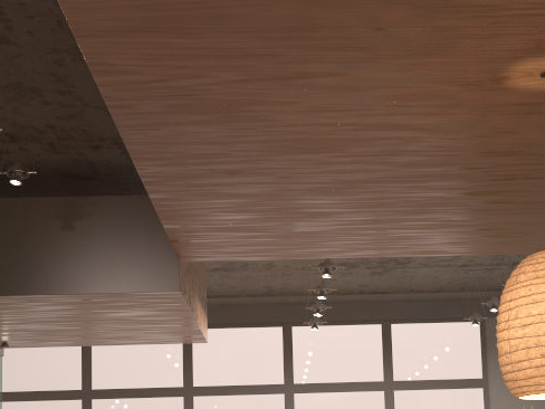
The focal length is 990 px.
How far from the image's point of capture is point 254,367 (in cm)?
993

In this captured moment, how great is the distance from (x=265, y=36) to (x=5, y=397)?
7802 mm

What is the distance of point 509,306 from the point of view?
2936 mm

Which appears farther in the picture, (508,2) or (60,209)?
(60,209)

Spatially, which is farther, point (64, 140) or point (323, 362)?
point (323, 362)

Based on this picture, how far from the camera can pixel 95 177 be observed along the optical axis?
617 centimetres

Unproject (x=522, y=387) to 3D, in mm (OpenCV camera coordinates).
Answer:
(743, 538, 2861)

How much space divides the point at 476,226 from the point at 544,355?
2.31 metres

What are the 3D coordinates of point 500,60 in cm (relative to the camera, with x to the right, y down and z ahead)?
(71, -44, 311)

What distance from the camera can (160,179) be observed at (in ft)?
13.8

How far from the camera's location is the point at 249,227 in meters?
5.00

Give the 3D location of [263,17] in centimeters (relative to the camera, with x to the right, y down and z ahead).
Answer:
(-2, -50, 282)

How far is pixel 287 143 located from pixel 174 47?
35.8 inches

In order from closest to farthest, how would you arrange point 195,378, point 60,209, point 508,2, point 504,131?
point 508,2 → point 504,131 → point 60,209 → point 195,378

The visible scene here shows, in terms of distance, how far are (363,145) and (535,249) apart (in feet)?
7.11

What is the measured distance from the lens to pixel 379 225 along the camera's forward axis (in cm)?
501

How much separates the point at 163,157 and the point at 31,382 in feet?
21.6

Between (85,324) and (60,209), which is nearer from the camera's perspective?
(60,209)

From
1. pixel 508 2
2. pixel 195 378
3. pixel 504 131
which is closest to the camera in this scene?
pixel 508 2

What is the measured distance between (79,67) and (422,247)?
209cm

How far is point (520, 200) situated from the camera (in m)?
4.63

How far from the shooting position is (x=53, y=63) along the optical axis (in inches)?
180

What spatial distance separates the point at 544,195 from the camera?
4542mm
